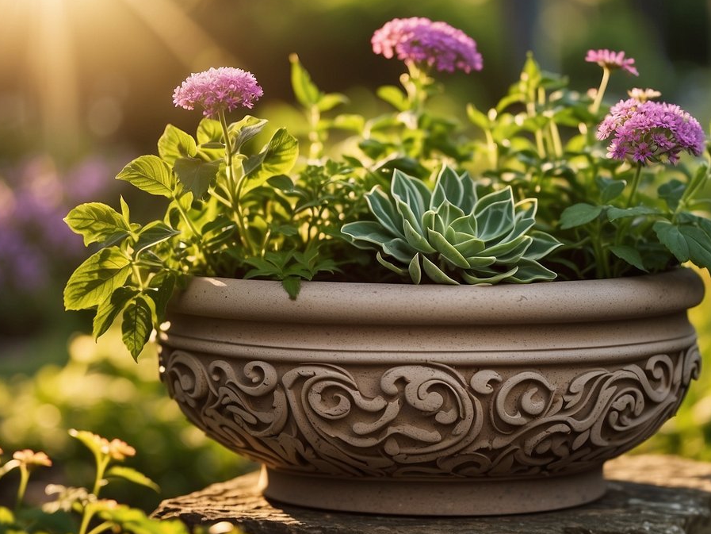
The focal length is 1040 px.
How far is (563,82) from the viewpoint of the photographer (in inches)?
92.0

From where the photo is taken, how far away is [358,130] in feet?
7.79

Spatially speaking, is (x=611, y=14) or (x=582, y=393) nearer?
(x=582, y=393)

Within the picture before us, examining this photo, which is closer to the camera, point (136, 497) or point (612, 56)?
point (612, 56)

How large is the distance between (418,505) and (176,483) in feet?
4.56

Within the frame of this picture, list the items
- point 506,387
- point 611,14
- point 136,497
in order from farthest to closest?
point 611,14 → point 136,497 → point 506,387

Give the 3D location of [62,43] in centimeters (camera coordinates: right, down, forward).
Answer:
(-300, -229, 1070)

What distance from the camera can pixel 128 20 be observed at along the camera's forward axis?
1078cm

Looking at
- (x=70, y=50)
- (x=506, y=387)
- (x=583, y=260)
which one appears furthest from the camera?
(x=70, y=50)

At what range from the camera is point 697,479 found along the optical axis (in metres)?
2.42

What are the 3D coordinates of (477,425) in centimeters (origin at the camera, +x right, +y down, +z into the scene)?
(22, 28, 186)

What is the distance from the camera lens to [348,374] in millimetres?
1856

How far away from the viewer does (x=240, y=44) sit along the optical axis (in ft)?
36.1

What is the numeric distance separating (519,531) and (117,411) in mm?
1827

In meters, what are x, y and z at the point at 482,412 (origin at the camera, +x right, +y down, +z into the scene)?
(0.23, 0.26, 1.85)

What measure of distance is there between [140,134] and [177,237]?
9302 millimetres

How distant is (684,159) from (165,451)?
178cm

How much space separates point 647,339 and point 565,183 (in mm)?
541

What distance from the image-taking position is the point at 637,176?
6.50ft

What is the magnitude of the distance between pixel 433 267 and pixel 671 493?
864 millimetres

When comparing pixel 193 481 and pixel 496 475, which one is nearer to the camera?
pixel 496 475

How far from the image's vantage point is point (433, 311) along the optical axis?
1.81 meters

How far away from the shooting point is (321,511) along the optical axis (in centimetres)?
207
